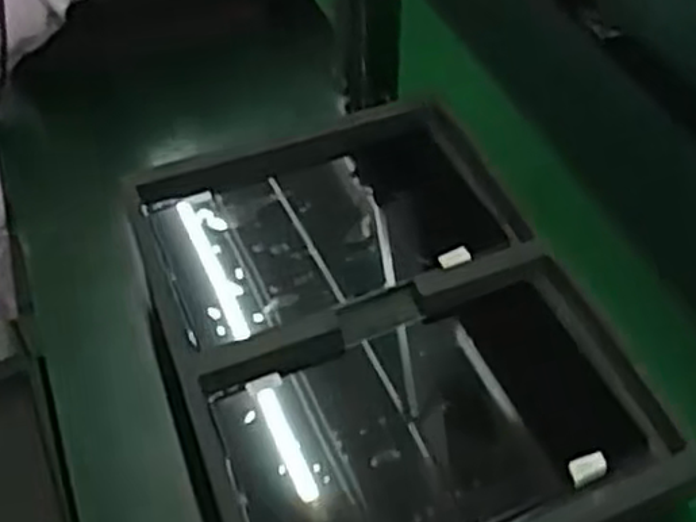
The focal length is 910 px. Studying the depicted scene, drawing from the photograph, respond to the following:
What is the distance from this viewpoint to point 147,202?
783 mm

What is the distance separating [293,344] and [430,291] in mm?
113

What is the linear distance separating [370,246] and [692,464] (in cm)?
29.5

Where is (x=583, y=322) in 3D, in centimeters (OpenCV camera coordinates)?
(17.6, 4.6, 66.8)

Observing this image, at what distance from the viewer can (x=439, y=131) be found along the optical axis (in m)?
0.80

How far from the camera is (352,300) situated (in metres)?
0.70

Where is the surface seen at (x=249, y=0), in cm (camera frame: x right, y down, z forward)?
(-11.4, -30.9, 108.5)

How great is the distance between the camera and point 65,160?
1.18 m

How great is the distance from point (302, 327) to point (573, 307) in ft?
0.66

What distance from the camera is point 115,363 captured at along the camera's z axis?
0.89 meters

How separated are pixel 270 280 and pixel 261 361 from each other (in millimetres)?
83

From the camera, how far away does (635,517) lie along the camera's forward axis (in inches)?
22.18

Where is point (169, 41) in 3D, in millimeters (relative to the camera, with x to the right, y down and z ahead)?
(-208, -261, 1097)

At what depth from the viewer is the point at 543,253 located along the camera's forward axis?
0.69 meters

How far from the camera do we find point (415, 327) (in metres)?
0.69

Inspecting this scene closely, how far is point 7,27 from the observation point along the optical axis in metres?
0.97
